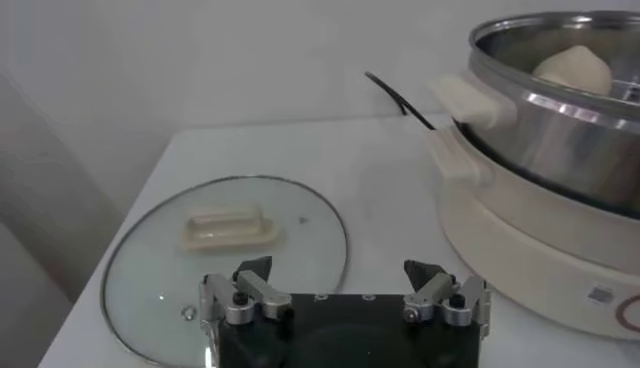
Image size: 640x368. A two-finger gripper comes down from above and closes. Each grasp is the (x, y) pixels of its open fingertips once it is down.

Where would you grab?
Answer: [[240, 260], [270, 210]]

